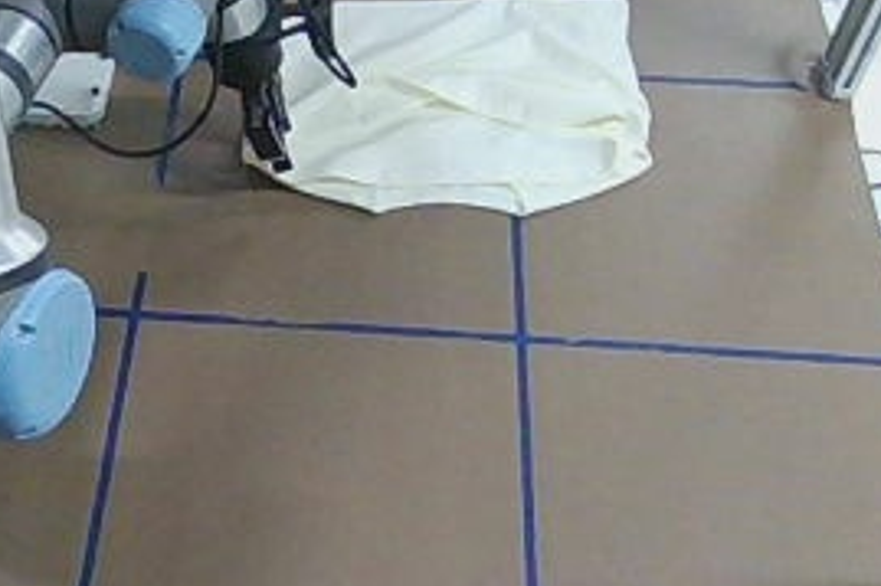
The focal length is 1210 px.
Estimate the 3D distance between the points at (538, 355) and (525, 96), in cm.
35.0
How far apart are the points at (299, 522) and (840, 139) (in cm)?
80.1
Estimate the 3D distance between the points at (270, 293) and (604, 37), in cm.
55.0
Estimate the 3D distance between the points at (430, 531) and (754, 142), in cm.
64.8
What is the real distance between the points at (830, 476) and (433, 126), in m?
0.57
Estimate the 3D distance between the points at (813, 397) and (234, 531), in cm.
58.8
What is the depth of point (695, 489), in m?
1.14
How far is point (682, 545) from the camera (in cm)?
110.6
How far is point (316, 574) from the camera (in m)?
1.09
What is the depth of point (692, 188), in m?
1.36
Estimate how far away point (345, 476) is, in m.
1.14
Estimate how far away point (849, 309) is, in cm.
126.3
